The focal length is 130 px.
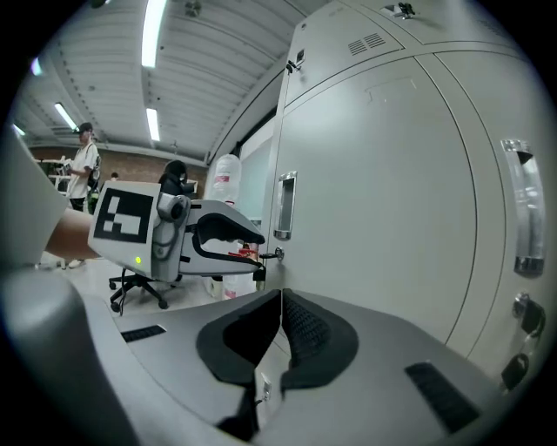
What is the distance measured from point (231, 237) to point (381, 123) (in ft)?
0.859

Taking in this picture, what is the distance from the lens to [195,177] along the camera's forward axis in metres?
3.939

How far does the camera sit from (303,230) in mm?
197

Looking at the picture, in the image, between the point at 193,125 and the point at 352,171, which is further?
the point at 193,125

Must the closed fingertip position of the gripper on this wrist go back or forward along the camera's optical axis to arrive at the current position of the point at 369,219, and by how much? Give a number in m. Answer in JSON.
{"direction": "forward", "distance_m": 0.020}

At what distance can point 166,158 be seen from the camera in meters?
3.057

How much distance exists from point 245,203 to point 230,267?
213.0 centimetres

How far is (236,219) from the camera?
193 mm

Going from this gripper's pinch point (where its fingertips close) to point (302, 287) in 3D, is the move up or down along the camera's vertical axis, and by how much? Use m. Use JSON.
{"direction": "down", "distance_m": 0.043}

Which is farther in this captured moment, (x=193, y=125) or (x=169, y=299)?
(x=193, y=125)

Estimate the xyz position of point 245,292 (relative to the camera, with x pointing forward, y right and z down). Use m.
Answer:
(0.727, -0.214, 0.413)

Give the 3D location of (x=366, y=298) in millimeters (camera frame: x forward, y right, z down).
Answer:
(116, 91, 80)

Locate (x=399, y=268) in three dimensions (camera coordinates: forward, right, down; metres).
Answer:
(0.097, 0.113, 0.043)

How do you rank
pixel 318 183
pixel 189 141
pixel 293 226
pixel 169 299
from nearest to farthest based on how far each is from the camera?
pixel 318 183
pixel 293 226
pixel 169 299
pixel 189 141

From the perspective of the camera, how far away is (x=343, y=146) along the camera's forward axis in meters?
0.155

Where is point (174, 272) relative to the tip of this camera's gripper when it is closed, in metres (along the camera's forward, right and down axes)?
(0.011, -0.112, 0.001)

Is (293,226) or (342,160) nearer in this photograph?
(342,160)

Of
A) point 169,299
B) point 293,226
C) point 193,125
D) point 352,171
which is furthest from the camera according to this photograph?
point 193,125

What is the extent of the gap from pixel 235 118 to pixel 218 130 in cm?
83.0

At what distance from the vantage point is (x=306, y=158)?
8.06 inches

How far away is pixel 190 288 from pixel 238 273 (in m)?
1.421

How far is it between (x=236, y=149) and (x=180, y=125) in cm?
157.3

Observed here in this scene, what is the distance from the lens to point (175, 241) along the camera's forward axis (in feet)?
0.423

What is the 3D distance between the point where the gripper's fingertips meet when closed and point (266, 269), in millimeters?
159

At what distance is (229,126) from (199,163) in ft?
7.239

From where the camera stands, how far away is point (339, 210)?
0.155 metres

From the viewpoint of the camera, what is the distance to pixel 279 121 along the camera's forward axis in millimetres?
278
